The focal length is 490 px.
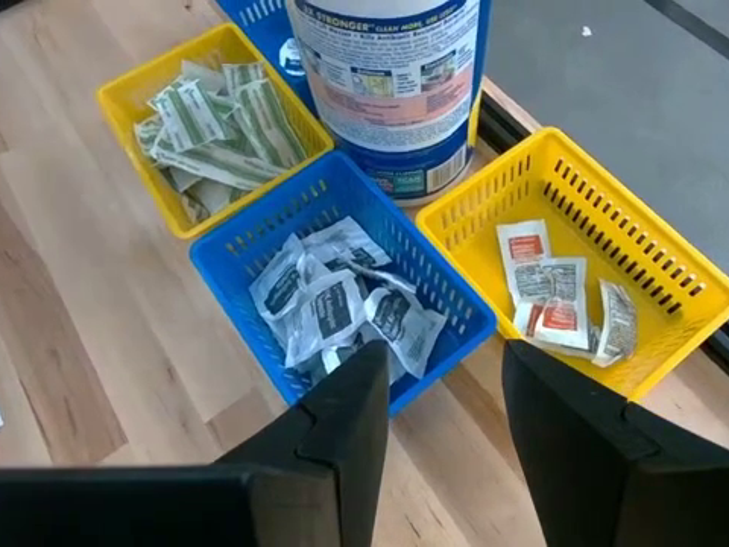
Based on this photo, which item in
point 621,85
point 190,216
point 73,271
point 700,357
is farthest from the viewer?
point 621,85

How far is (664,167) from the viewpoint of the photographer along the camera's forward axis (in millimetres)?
1303

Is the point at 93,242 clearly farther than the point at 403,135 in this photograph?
Yes

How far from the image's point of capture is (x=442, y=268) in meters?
0.272

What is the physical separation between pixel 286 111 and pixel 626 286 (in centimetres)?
26.3

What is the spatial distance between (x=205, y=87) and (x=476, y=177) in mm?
212

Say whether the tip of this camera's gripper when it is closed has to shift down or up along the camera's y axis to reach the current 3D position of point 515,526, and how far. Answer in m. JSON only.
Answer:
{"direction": "down", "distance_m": 0.123}

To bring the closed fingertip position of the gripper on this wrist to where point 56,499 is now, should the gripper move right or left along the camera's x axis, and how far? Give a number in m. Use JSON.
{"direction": "left", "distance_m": 0.041}

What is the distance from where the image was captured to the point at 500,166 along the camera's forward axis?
297mm

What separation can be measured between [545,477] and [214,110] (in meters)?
0.320

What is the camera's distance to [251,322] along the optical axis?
0.946 ft

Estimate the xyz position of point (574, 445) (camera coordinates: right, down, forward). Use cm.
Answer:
(3.0, 2.5, 6.8)

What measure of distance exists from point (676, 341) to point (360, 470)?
0.251 m

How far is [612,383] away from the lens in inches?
10.77

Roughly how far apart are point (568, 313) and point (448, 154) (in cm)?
12.6

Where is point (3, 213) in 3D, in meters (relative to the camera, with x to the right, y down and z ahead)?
(-0.279, -0.047, 0.401)

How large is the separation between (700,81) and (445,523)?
1677mm

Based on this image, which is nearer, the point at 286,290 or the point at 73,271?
the point at 286,290

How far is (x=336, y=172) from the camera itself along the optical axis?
0.321 meters

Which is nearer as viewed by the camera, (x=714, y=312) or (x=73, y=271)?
(x=714, y=312)

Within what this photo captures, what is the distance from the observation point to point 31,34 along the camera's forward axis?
1.593 ft

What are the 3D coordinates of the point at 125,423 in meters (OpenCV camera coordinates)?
(-0.150, 0.094, 0.320)

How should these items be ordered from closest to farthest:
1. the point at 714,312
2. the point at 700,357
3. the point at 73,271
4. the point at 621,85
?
the point at 714,312, the point at 700,357, the point at 73,271, the point at 621,85

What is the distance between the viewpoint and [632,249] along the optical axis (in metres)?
0.291

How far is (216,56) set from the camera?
0.383 meters

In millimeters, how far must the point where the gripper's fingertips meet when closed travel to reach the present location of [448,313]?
194

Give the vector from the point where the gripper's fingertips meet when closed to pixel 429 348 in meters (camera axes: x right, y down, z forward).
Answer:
(0.020, 0.028, 0.191)
